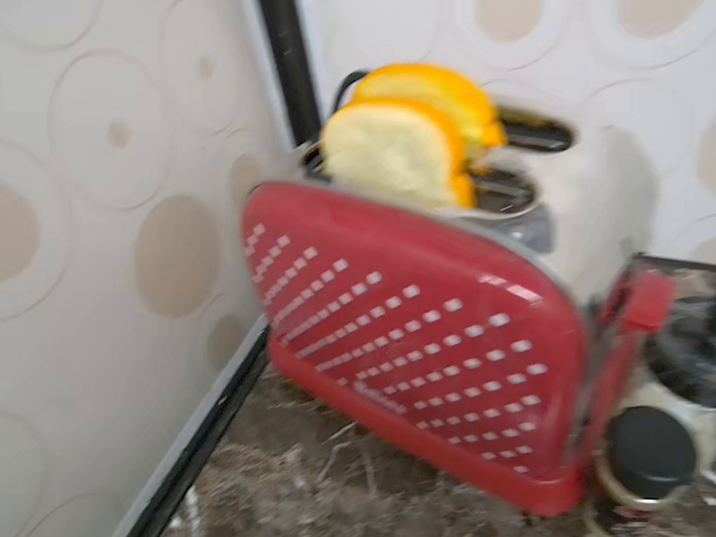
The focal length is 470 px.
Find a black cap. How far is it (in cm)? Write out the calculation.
Position in the image: (651, 449)
Edge pixels: (612, 471), (686, 429)
Size in pixels = √((686 - 612)² + (471 - 429)²) = 85 px
Actual size ≈ 4.2 cm
Distance = focal length × actual size / size in pixels = 470 × 4.2 / 85 = 23.2 cm
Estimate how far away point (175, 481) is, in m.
0.439
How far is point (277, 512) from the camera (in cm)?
35.6
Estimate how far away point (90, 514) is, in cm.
38.2
